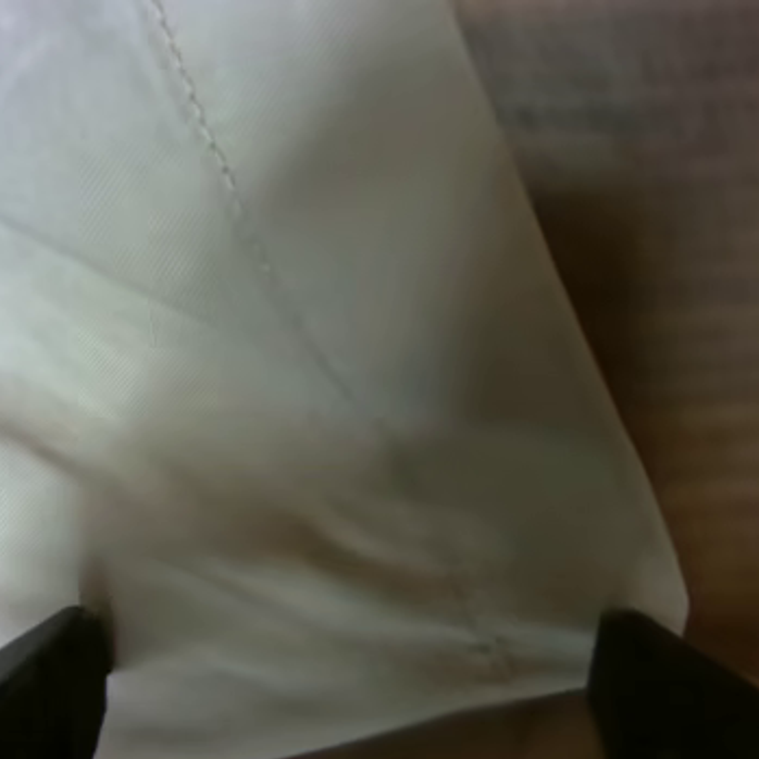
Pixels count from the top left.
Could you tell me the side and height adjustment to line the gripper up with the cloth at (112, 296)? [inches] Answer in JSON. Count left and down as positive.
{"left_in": 1.3, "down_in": -1.7}
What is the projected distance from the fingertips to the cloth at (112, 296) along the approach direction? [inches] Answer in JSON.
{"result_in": 0.8}
